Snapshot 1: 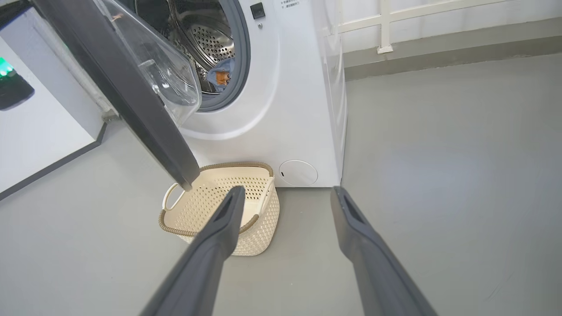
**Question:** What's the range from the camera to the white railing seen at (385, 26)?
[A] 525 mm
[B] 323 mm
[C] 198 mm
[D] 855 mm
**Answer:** [D] 855 mm

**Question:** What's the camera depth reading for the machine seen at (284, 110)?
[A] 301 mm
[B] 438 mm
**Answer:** [B] 438 mm

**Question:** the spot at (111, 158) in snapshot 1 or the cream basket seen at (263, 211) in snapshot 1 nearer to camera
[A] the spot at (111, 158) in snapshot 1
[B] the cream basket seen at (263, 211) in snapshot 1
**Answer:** [B] the cream basket seen at (263, 211) in snapshot 1

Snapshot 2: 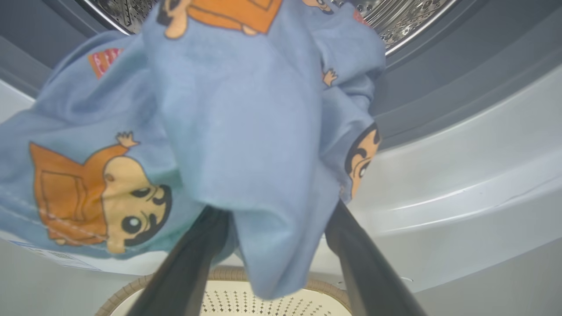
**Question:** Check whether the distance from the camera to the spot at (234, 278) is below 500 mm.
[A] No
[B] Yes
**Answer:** [B] Yes

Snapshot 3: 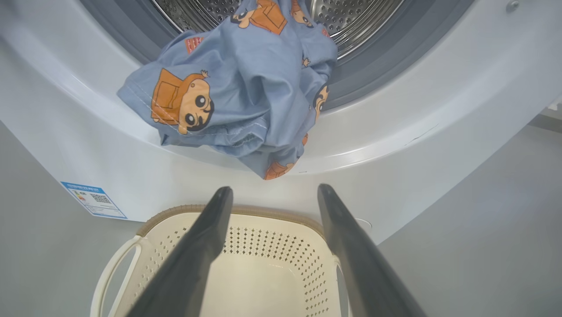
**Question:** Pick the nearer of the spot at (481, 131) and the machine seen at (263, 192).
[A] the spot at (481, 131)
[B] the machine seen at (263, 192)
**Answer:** [A] the spot at (481, 131)

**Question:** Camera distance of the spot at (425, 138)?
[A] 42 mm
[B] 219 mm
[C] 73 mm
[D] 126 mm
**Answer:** [B] 219 mm

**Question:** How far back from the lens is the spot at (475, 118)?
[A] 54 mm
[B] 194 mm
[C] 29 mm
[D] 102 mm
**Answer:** [B] 194 mm

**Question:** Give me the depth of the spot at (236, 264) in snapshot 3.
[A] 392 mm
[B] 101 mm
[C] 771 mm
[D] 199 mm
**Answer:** [A] 392 mm

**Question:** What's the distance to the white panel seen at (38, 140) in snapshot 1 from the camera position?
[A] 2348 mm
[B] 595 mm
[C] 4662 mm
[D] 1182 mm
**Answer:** [D] 1182 mm

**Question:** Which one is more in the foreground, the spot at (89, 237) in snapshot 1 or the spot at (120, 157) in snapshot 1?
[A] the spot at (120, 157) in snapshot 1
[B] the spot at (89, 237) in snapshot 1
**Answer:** [B] the spot at (89, 237) in snapshot 1

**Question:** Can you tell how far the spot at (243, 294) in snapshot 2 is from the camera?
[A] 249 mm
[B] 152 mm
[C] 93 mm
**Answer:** [A] 249 mm

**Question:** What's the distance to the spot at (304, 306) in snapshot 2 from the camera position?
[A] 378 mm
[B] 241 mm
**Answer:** [B] 241 mm

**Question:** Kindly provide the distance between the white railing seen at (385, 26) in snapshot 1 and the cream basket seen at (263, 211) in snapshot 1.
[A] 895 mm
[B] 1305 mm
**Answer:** [A] 895 mm

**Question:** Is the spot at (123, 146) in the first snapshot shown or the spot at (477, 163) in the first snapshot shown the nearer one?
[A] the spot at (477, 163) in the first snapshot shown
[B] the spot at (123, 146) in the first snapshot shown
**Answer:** [A] the spot at (477, 163) in the first snapshot shown

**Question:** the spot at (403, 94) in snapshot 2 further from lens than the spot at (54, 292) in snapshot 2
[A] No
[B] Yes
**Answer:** [A] No

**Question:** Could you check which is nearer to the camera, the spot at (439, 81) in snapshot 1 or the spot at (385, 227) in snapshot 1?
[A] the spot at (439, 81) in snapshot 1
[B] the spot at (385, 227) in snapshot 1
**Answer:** [B] the spot at (385, 227) in snapshot 1

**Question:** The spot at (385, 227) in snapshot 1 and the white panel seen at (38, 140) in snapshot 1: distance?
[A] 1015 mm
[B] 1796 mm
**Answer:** [B] 1796 mm

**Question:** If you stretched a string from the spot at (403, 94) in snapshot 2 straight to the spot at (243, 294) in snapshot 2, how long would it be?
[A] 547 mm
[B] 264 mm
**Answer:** [B] 264 mm

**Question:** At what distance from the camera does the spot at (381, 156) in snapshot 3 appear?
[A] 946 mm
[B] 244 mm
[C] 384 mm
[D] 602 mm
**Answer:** [B] 244 mm

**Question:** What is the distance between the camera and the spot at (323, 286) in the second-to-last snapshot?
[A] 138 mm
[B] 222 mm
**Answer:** [B] 222 mm

